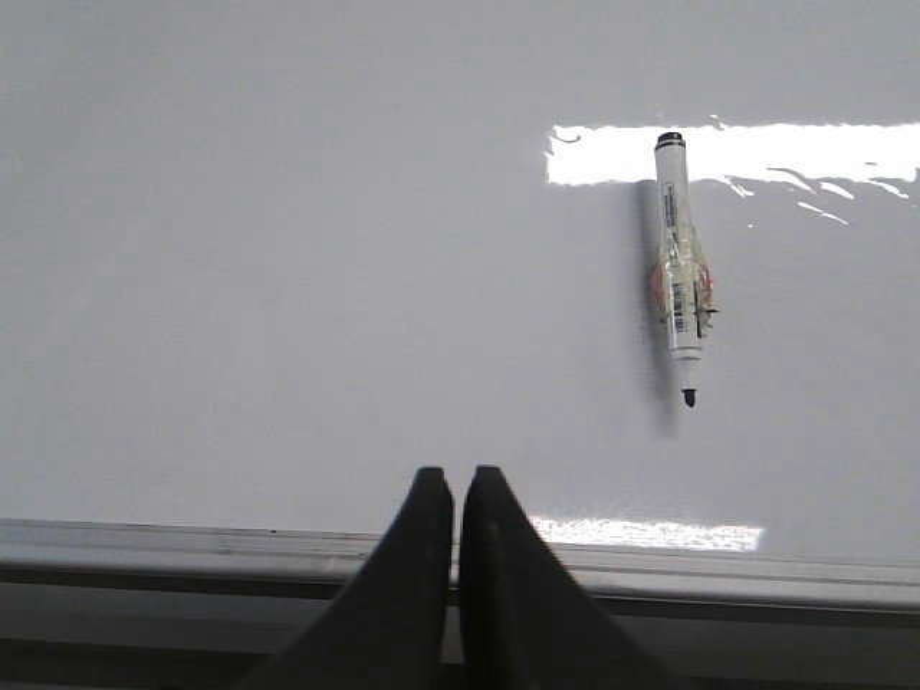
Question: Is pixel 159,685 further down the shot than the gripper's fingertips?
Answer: Yes.

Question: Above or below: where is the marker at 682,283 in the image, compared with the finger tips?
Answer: Above.

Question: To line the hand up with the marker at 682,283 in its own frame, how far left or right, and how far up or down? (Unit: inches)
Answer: 4.2 inches to the right, 1.2 inches down.

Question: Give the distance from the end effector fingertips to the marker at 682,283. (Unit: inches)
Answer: 9.6 inches.

